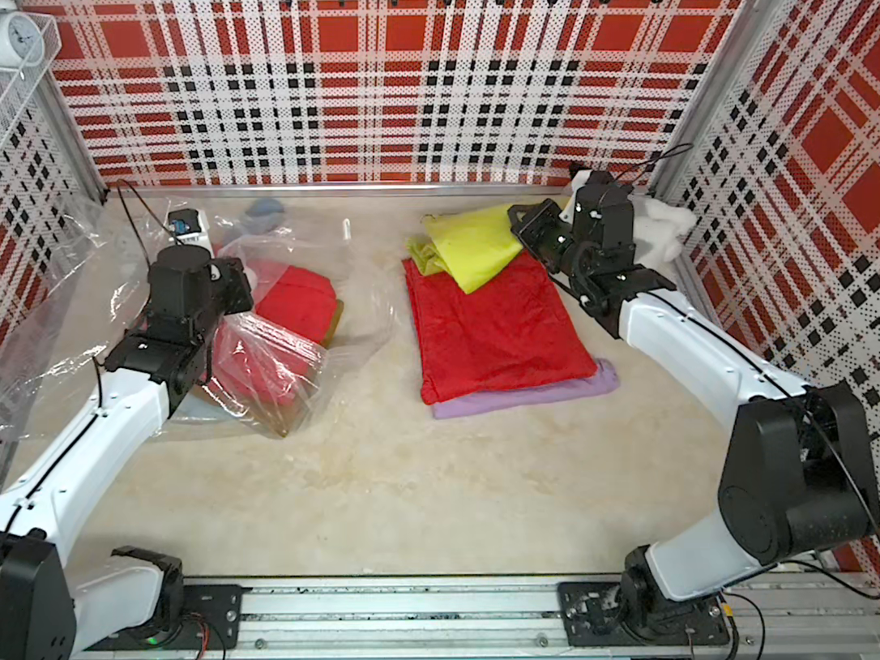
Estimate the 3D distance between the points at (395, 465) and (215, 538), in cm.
27.3
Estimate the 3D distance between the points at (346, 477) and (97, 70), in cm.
81.1
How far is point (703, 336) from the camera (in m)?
0.55
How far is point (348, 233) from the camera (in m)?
0.91
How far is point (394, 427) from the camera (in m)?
0.91
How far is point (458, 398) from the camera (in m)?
0.90
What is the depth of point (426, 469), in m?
0.88
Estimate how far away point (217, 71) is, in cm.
107.1
